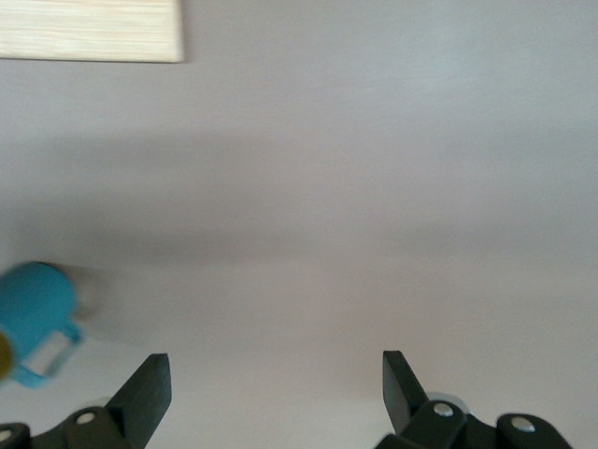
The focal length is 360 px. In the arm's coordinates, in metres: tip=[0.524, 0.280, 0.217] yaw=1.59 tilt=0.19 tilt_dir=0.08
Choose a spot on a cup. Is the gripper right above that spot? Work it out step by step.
Cup: pixel (38, 296)
Spot straight below the gripper: (285, 219)
Offset right in the picture ≈ -0.233 m
Offset up in the picture ≈ -0.057 m
Picture right, in the arm's axes = (cos(yaw), sin(yaw)) = (cos(1.59), sin(1.59)) = (-0.019, 1.000)
Picture up, in the arm's axes = (-sin(yaw), cos(yaw)) = (-1.000, -0.019)
Move = offset right × picture right + offset up × picture up = -0.233 × (-0.019, 1.000) + (-0.057) × (-1.000, -0.019) = (0.061, -0.232) m
New position = tip + move = (0.524, 0.280) + (0.061, -0.232) = (0.585, 0.048) m
Distance to move = √(0.061² + (-0.232)²) = 0.240 m
Lined up (within 0.02 m)? 0.240 ≥ 0.02, so no
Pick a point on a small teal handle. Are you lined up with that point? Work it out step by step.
Small teal handle: pixel (25, 373)
Spot straight below the gripper: (285, 219)
Offset right in the picture ≈ -0.243 m
Offset up in the picture ≈ -0.122 m
Picture right, in the arm's axes = (cos(yaw), sin(yaw)) = (cos(1.59), sin(1.59)) = (-0.019, 1.000)
Picture up, in the arm's axes = (-sin(yaw), cos(yaw)) = (-1.000, -0.019)
Move = offset right × picture right + offset up × picture up = -0.243 × (-0.019, 1.000) + (-0.122) × (-1.000, -0.019) = (0.127, -0.241) m
New position = tip + move = (0.524, 0.280) + (0.127, -0.241) = (0.651, 0.039) m
Distance to move = √(0.127² + (-0.241)²) = 0.272 m
Lined up (within 0.02 m)? 0.272 ≥ 0.02, so no
